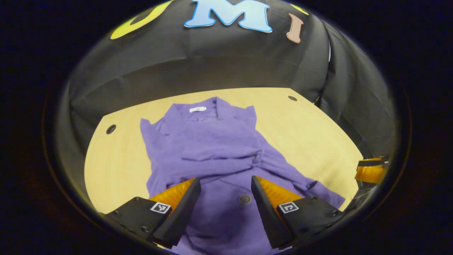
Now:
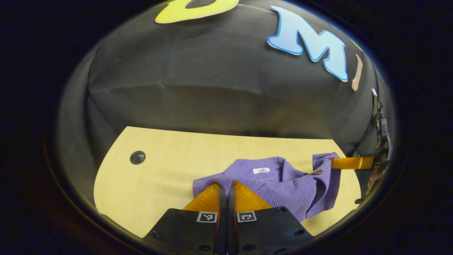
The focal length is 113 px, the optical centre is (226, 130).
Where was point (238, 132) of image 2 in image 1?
[182, 92]
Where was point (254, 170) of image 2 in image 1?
[191, 110]
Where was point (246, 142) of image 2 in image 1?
[190, 98]
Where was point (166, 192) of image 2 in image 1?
[128, 142]
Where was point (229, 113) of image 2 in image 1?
[169, 79]
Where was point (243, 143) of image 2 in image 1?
[187, 99]
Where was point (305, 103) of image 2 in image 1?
[231, 55]
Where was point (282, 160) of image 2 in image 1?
[215, 99]
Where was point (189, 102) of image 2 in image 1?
[140, 81]
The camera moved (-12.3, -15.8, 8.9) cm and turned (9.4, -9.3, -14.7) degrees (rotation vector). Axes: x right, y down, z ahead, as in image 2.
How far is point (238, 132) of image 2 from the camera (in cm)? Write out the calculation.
Match in image 1: (182, 92)
Lens distortion: too large to triangulate
Estimated depth ~ 42.8 cm
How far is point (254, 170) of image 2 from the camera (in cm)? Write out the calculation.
Match in image 1: (191, 110)
Lens distortion: too large to triangulate
Estimated depth ~ 29.4 cm
